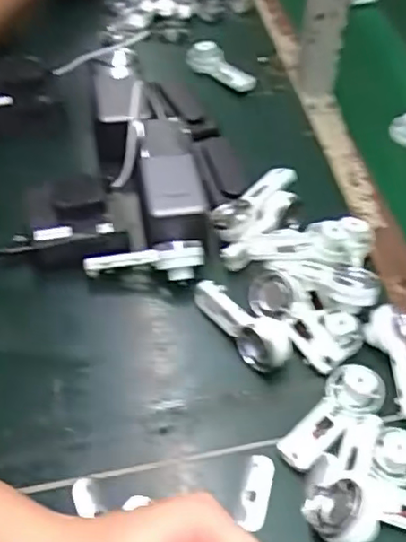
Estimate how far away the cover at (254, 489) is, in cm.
41.2
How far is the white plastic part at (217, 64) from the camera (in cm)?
70.8
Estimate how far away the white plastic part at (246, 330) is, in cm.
47.5
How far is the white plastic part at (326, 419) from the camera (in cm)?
43.8
